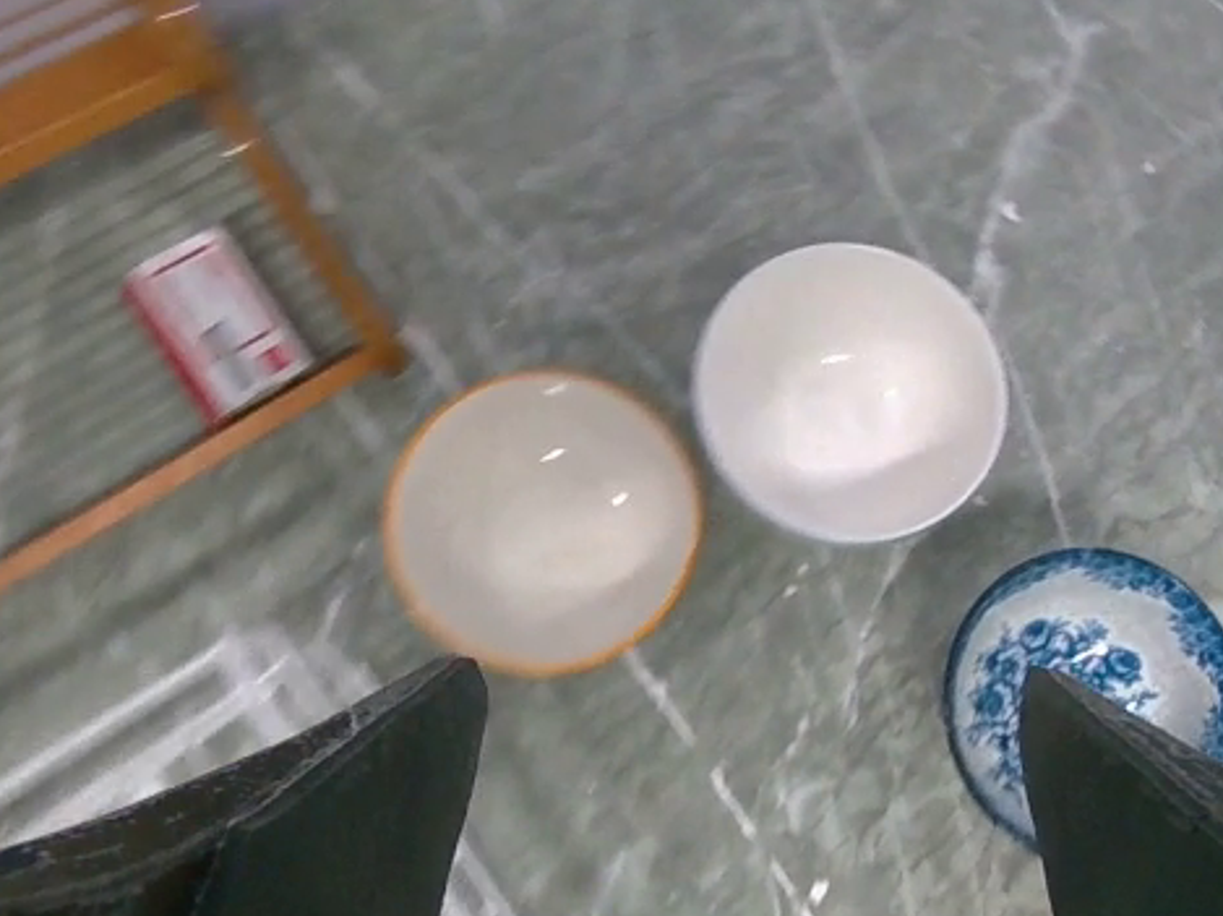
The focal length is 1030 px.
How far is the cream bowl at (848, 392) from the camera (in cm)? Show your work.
Real span ≈ 11.9 cm
Opposite edges: (692, 392), (1005, 392)
Apparent span = 1005 − 692 = 313 px
Distance from the camera = focal length × real span ÷ apparent span = 1030 × 11.9 ÷ 313 = 39.2 cm
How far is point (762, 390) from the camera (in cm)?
41.0
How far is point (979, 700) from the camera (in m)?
0.412
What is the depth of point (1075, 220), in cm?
47.9
